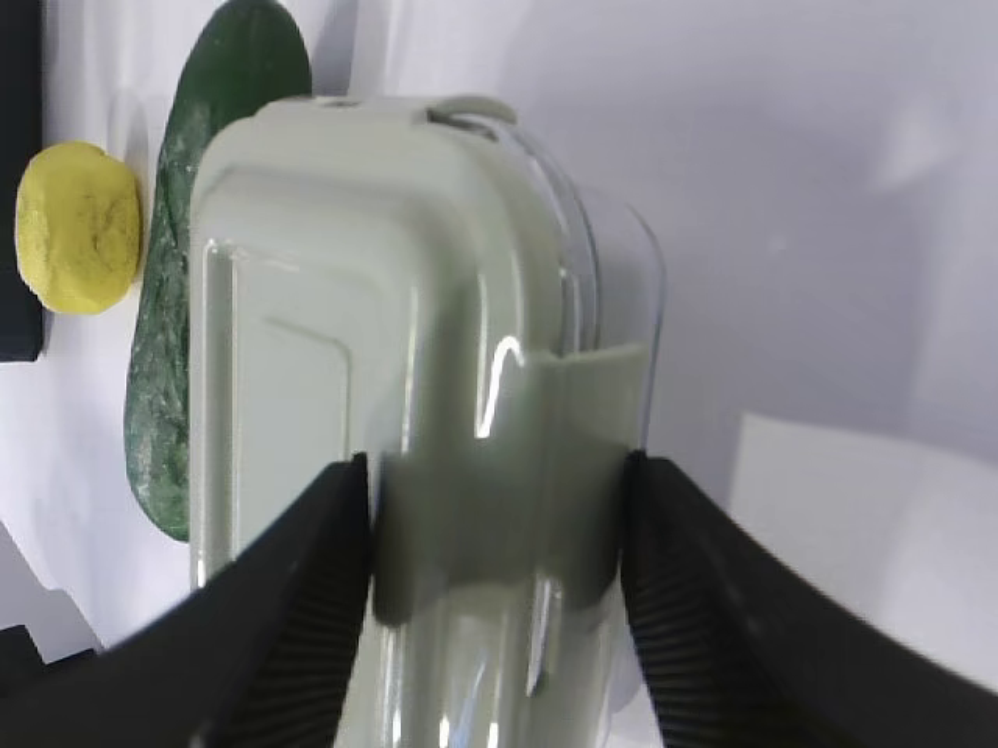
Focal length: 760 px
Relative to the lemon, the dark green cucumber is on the right in the image.
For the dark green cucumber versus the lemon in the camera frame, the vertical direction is up.
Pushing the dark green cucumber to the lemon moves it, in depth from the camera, farther
